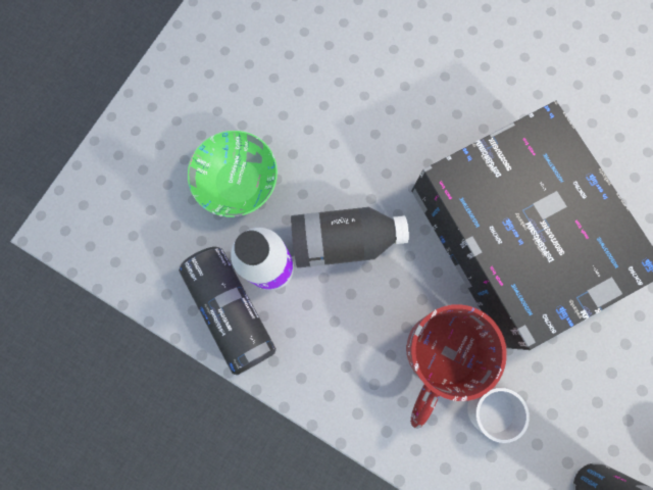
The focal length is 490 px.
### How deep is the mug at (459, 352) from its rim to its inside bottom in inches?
2.7

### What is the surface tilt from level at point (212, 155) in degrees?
49

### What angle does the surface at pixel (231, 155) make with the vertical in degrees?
48

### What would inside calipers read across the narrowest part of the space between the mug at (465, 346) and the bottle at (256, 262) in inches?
5.6

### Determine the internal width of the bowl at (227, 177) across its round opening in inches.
3.9

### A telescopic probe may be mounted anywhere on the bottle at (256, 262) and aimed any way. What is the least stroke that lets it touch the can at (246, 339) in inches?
0.4

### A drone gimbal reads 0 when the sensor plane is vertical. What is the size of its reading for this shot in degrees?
80

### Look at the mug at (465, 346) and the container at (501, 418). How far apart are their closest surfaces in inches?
0.5

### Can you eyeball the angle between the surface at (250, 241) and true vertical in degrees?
90

